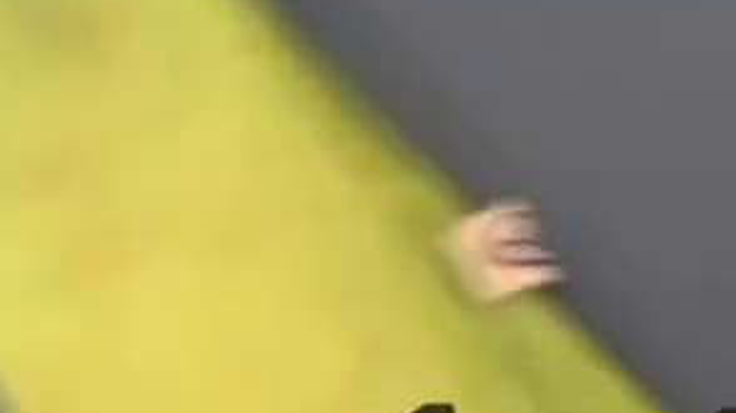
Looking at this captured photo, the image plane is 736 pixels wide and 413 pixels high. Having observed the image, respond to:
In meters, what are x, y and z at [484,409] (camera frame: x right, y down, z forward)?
(0.025, 0.044, 0.172)

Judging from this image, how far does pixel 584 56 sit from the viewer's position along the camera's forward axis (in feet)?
0.604

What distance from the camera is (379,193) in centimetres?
18.7

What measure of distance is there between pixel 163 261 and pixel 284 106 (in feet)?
0.168

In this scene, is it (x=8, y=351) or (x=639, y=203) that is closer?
(x=639, y=203)

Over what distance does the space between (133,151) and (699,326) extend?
148 mm

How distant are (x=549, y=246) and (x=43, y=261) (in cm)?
13.9

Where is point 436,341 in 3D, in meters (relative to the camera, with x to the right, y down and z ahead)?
(0.016, 0.030, 0.179)

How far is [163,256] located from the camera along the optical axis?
0.216 m

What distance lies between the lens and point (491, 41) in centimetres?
19.8

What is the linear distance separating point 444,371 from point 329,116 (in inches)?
2.58

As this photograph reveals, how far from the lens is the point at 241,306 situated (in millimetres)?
204

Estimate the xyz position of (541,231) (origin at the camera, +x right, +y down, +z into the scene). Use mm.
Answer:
(41, 6, 185)

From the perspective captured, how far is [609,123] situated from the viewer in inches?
7.06

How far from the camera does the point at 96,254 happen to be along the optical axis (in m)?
0.227

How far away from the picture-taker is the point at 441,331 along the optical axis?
0.179 metres

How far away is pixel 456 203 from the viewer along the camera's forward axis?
180 millimetres

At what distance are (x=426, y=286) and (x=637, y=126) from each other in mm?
59

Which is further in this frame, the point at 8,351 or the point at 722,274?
the point at 8,351

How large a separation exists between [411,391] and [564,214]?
0.176 feet
